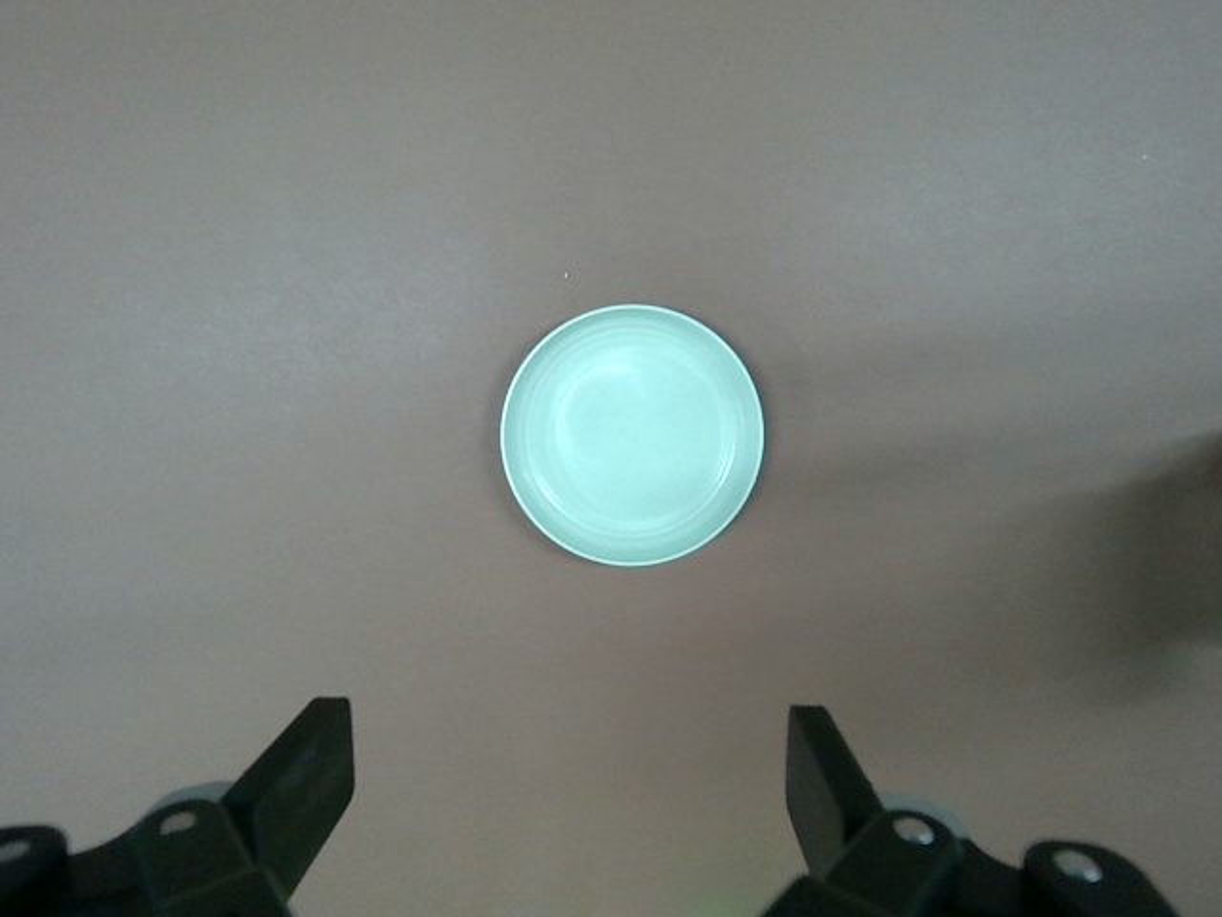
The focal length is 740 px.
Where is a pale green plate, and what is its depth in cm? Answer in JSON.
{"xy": [634, 419], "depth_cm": 54.1}
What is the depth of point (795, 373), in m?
0.534
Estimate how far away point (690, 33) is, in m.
0.500
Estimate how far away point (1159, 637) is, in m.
0.561
